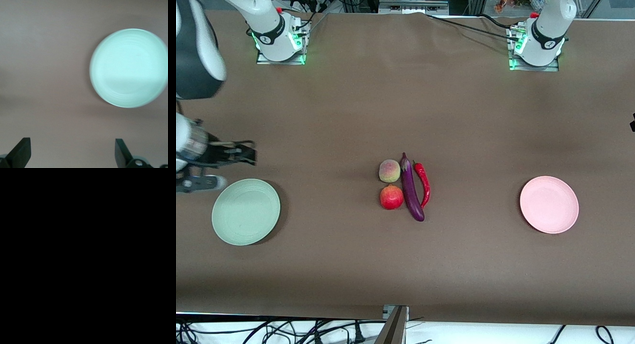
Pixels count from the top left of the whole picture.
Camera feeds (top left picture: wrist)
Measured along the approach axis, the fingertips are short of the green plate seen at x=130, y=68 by 27.4 centimetres.
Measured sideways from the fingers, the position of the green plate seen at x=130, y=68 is 15.5 centimetres right.
